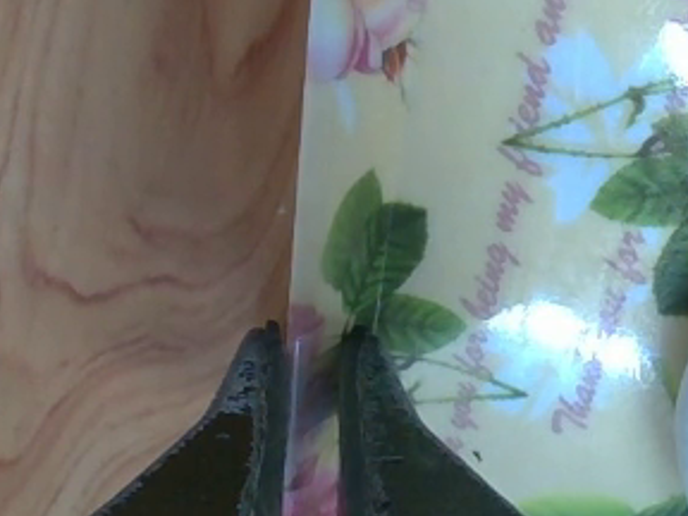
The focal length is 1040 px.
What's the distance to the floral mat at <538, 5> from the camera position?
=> 12.1 cm
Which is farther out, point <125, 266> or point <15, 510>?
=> point <15, 510>
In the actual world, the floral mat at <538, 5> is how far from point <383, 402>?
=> 5.0 cm
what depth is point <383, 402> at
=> 11.3 cm
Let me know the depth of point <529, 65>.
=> 12.5 cm
